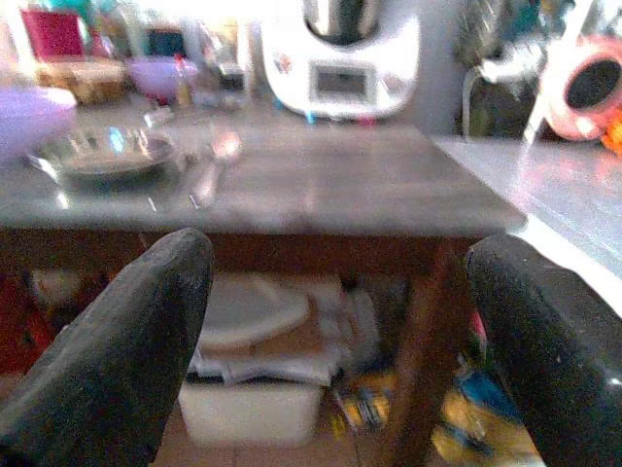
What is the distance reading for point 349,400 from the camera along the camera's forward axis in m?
0.882

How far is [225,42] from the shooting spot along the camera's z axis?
0.857 metres

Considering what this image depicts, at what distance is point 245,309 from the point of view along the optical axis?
0.864m

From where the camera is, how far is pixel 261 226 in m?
0.371

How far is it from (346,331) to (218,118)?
1.734 feet

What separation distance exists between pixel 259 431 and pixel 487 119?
871mm

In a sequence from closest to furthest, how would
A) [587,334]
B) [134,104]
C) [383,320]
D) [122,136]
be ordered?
[587,334], [122,136], [134,104], [383,320]

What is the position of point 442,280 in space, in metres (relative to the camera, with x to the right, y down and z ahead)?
(0.148, 0.059, 0.439)

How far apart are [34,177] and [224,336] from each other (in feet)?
1.642

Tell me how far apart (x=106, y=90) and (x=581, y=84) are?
2.669 feet

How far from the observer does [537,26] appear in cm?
76.6

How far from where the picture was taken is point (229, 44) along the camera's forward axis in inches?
33.88

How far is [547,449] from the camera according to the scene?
7.0cm

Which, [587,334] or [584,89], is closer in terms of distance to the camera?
[587,334]

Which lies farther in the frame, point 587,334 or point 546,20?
point 546,20

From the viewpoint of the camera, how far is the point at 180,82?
2.473 feet

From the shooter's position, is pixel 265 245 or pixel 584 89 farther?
pixel 584 89

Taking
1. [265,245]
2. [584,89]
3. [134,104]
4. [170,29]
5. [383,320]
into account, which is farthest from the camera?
[383,320]

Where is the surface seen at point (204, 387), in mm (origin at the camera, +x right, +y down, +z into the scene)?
(-211, 318, 776)

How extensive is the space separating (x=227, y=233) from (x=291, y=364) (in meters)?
0.499

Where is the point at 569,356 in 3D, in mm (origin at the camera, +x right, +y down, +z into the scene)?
(42, 21, 63)

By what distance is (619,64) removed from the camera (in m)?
0.613

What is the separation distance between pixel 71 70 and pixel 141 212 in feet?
1.530
